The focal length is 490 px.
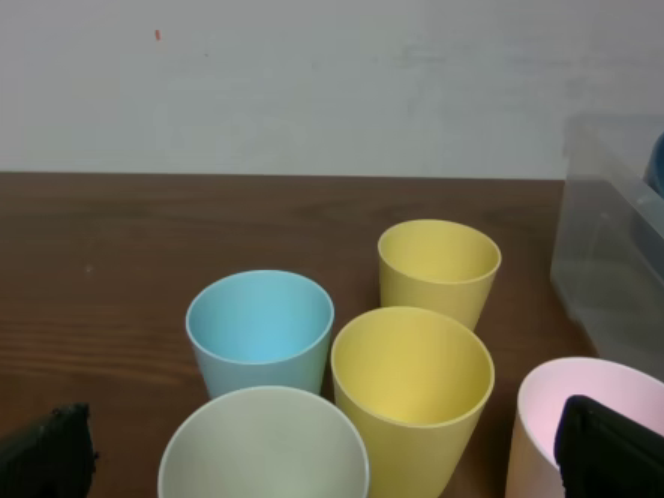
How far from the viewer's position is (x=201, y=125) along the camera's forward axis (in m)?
0.574

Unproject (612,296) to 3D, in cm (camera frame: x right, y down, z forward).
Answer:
(16.4, 2.8, 29.0)

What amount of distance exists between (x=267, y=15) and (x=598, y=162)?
1.197 feet

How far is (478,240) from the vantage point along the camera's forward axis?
32.3 centimetres

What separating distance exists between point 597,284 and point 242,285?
0.220m

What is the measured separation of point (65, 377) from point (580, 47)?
0.578 metres

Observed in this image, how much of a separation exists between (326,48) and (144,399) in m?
0.401

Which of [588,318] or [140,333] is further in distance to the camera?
[140,333]

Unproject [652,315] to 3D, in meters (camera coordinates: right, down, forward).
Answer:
(0.161, 0.034, 0.248)

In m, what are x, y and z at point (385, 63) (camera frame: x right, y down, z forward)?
(0.059, -0.203, 0.538)

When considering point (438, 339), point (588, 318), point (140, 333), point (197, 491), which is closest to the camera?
point (197, 491)

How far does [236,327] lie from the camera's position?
0.945ft

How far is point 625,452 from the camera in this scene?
67 millimetres

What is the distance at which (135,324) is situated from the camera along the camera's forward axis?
368 mm

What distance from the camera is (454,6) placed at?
508 millimetres

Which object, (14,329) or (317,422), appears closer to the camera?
(317,422)

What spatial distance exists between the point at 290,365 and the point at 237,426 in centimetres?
3.7

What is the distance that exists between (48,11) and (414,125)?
1.381ft

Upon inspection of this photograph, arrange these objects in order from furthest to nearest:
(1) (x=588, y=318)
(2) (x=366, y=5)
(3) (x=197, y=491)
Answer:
(2) (x=366, y=5)
(1) (x=588, y=318)
(3) (x=197, y=491)

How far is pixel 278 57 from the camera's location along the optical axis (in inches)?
21.06

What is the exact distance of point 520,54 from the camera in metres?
0.532

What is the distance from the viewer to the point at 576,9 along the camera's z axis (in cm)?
50.9

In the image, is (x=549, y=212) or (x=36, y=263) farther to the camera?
(x=549, y=212)
